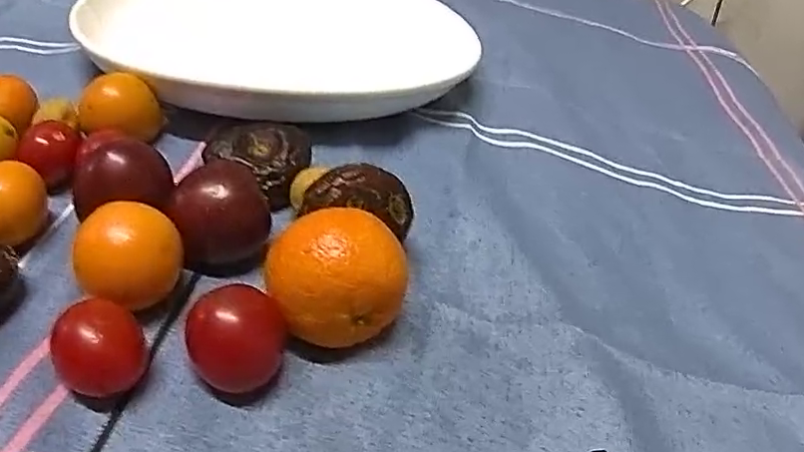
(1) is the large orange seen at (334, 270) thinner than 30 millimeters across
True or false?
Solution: False
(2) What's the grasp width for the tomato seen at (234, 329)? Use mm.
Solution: 30 millimeters
